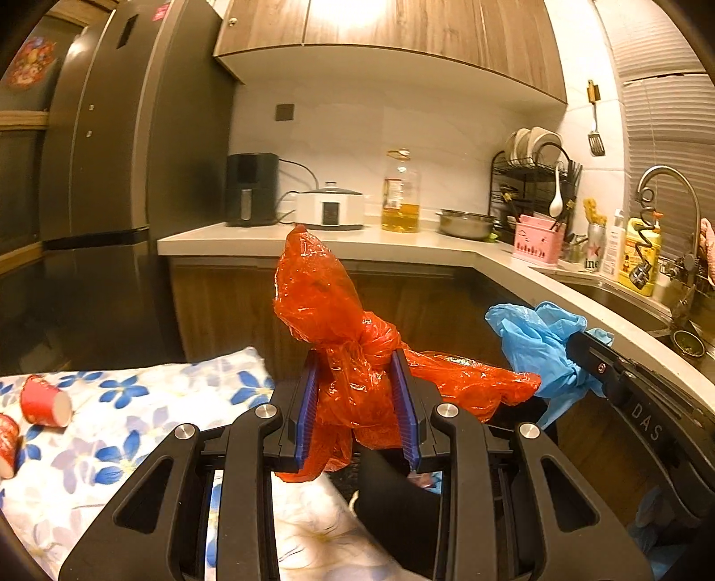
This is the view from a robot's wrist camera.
Is the spot at pixel x=342, y=82 more remote from the camera than the spot at pixel x=281, y=452? Answer: yes
What is the Euclidean distance between the spot at pixel x=489, y=207 and the spot at pixel x=436, y=292? Answer in a sentence. Answer: Measured point to point, the spot at pixel x=489, y=207 and the spot at pixel x=436, y=292 are 76.8 cm apart.
What's the depth to the spot at pixel x=436, y=292? Answer in a sentence. Answer: Measured from the camera, the spot at pixel x=436, y=292 is 80.6 cm away.
